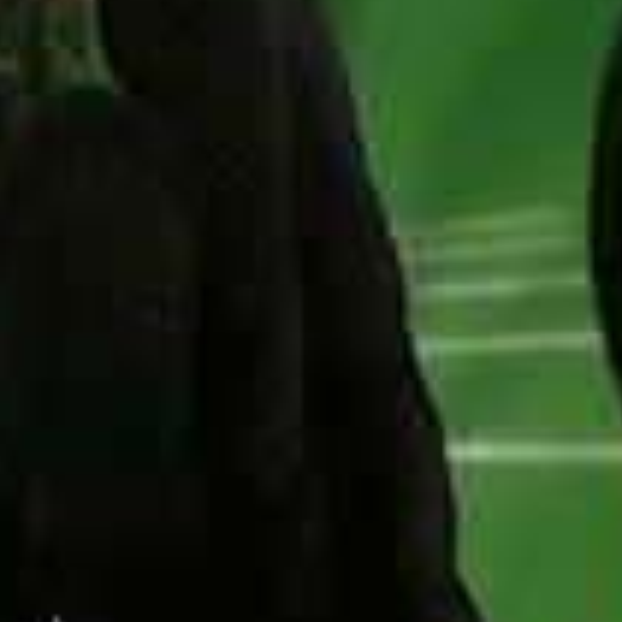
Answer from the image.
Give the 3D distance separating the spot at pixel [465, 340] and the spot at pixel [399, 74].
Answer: roughly 0.30 meters
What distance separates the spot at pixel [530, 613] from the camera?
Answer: roughly 1.30 meters
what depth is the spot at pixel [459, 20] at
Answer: roughly 1.24 meters
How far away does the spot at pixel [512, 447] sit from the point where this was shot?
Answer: roughly 1.28 meters
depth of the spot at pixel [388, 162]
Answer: roughly 1.29 meters
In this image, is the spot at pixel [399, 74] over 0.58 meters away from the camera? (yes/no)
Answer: yes
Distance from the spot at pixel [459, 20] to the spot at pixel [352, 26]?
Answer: roughly 0.19 meters
